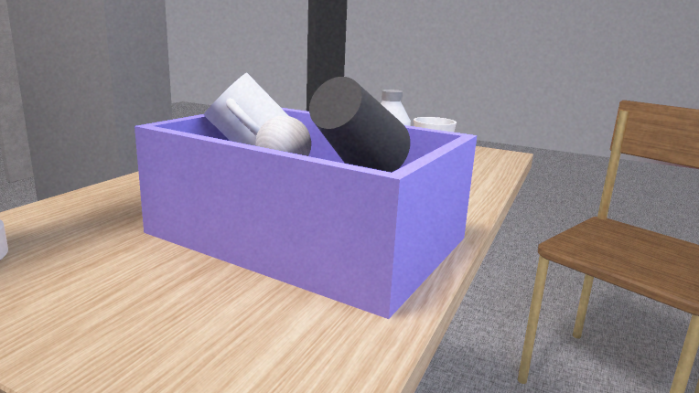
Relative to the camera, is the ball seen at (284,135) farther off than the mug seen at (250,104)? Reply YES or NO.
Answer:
NO
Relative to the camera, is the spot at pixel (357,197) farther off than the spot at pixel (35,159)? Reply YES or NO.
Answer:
NO
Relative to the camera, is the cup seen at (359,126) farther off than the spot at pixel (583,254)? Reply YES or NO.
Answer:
NO
